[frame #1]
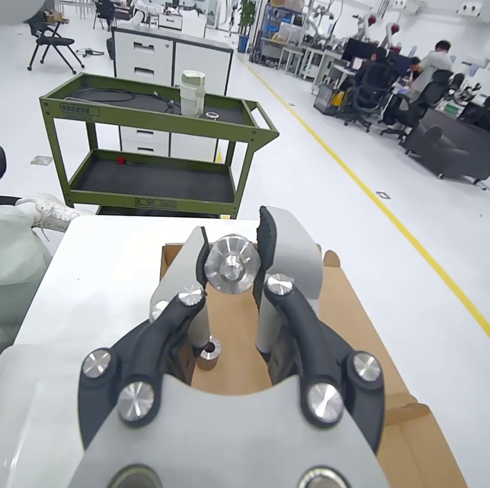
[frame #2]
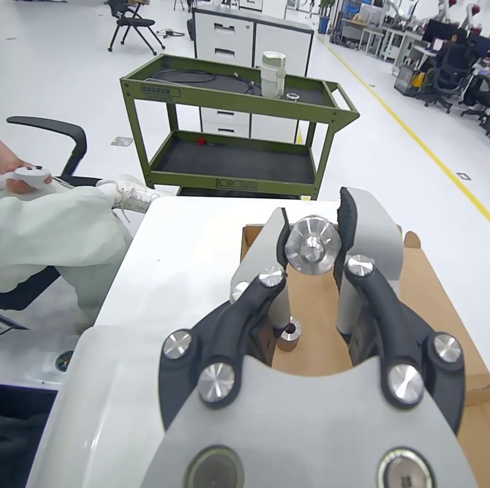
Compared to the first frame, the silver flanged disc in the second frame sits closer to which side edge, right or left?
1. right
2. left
1
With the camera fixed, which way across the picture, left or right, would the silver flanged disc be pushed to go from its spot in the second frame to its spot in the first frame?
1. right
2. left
2
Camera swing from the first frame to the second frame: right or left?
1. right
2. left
2
